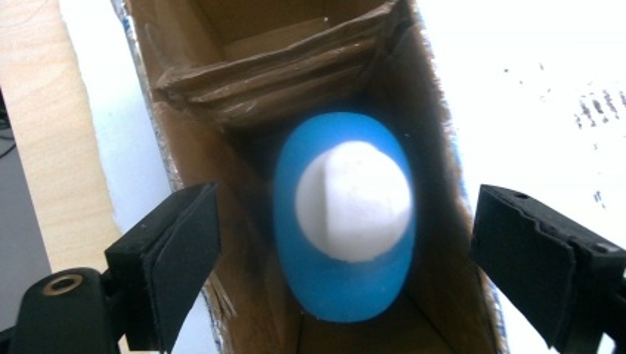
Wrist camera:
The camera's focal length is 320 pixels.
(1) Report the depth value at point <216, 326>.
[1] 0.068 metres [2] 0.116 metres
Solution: [2]
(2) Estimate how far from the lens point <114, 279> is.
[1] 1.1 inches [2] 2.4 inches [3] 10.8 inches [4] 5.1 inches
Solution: [2]
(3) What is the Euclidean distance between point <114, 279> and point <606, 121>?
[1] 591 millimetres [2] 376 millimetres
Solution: [2]
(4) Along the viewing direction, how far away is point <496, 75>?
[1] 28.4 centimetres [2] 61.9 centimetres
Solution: [1]
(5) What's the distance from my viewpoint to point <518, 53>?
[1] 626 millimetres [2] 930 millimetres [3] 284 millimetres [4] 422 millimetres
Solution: [3]
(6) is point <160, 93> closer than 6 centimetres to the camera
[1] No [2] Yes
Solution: [1]
